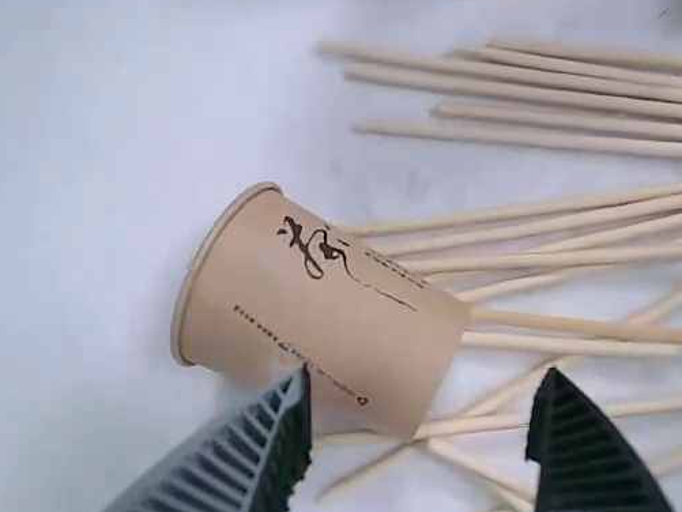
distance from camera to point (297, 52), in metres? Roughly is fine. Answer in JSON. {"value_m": 0.26}
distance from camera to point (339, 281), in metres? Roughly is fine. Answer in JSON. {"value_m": 0.18}
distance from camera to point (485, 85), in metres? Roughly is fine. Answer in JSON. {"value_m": 0.24}
